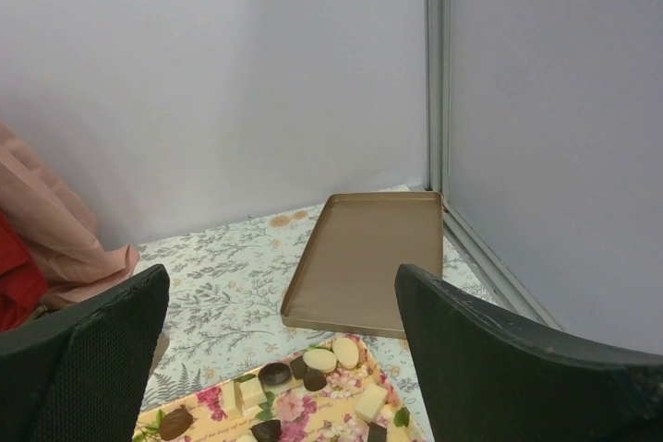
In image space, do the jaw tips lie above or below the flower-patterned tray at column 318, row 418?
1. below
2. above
2.
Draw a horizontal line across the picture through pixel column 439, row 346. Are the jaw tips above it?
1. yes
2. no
1.
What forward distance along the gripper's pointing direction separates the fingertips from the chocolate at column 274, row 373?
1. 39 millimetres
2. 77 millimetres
2.
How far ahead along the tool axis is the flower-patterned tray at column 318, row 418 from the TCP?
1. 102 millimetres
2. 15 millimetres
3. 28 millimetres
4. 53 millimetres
3.
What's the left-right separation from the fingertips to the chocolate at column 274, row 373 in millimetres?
11 millimetres left
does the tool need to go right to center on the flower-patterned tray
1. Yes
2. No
1.
